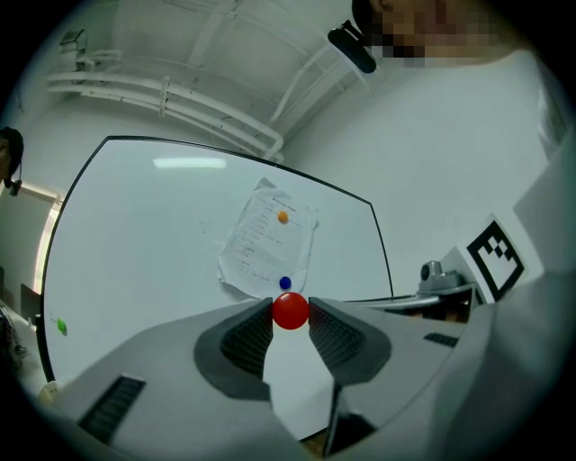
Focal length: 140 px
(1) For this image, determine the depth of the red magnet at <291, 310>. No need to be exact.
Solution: Roughly 11 centimeters from the viewpoint.
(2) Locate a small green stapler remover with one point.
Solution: I don't see the small green stapler remover anywhere in the frame.
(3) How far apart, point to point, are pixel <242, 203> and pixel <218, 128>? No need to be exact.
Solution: 156 centimeters
